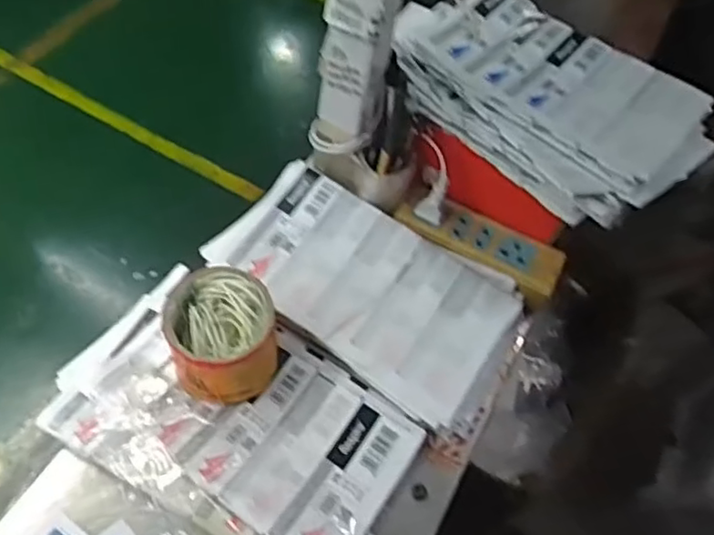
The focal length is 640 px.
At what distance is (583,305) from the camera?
0.979 meters

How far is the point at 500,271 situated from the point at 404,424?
0.552ft

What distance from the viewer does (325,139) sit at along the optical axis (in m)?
0.597

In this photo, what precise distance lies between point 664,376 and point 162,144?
117.1 centimetres

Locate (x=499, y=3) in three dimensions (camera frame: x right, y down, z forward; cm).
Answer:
(13.8, -26.1, 63.9)

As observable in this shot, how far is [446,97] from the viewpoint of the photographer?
0.576 metres

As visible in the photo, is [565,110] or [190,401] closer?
[190,401]

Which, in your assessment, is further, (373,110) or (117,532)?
(373,110)

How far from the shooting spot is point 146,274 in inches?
23.49

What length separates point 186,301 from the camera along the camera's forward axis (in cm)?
48.3

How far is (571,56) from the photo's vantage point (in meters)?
0.622

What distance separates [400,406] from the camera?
509 mm

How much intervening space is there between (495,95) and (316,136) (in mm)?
165

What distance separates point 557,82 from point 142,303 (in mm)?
429

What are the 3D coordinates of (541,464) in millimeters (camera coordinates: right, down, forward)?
(211, 229, 770)

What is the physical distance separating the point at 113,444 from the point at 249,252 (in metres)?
0.197

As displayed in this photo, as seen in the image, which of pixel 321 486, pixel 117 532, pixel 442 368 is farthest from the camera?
pixel 442 368

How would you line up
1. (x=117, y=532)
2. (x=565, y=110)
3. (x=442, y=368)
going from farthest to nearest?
(x=565, y=110) > (x=442, y=368) > (x=117, y=532)

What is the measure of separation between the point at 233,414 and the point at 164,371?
0.217 feet

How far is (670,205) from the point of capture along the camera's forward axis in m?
1.379

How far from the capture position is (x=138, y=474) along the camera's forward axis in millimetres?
439

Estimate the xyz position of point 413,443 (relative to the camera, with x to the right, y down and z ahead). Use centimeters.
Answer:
(4.3, 13.7, 50.5)

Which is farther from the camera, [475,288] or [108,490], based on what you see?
[475,288]
